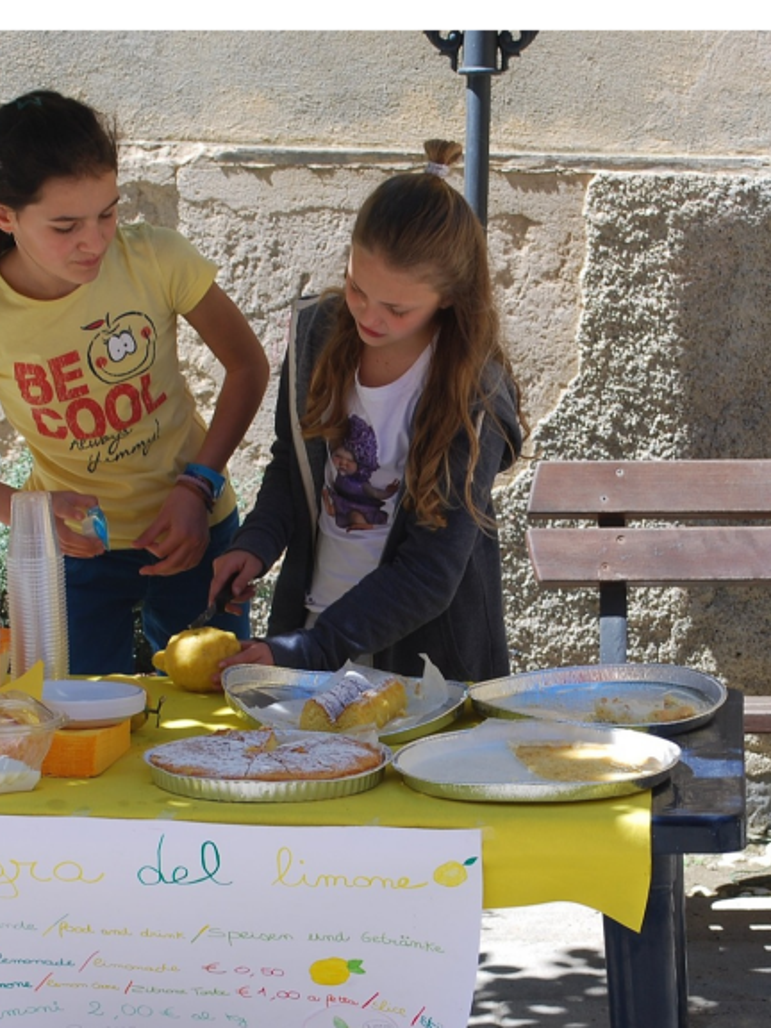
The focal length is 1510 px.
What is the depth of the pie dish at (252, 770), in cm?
176.5
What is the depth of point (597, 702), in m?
2.189
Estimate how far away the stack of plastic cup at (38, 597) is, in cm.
210.7
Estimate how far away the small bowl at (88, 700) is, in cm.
192.7
